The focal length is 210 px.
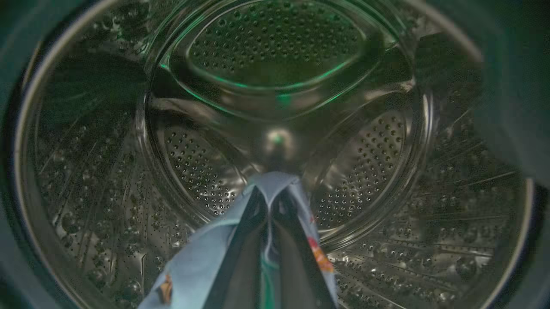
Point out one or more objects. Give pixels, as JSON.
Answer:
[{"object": "clothes", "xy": [193, 271]}]

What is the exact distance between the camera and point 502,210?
247mm
